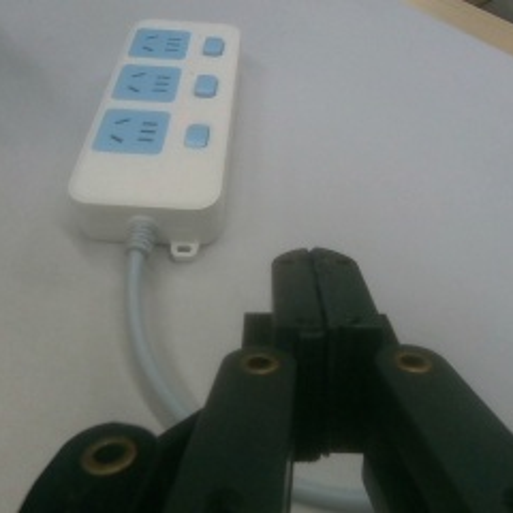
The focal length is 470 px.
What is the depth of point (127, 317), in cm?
20.5
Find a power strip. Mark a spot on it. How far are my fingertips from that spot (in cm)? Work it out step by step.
Where the fingertips would meet: pixel (305, 292), depth ≈ 11.2 cm
Power strip: pixel (150, 169), depth ≈ 22.0 cm
Ahead = object depth - fingertip depth = 22.0 - 11.2 = 10.8 cm
Right of the fingertips ≈ -6.4 cm
Down from the fingertips ≈ -5.0 cm
Straight-line distance = sqrt(ahead^2 + right^2 + down^2) = sqrt(10.8^2 + (-6.4)^2 + (-5.0)^2) = 13.5 cm
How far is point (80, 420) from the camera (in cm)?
17.9
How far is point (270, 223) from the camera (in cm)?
24.3
